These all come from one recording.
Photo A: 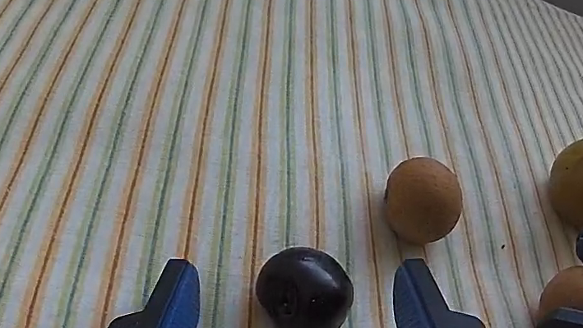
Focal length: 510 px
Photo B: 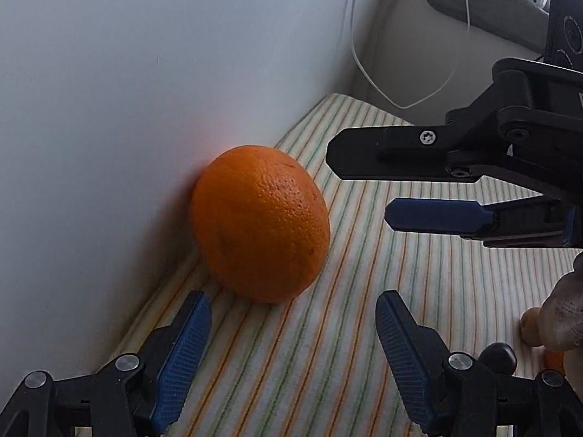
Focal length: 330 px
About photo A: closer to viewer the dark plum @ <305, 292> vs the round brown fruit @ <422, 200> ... The dark plum
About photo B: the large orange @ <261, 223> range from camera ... 5.0 inches
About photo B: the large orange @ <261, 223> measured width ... 2.2 inches
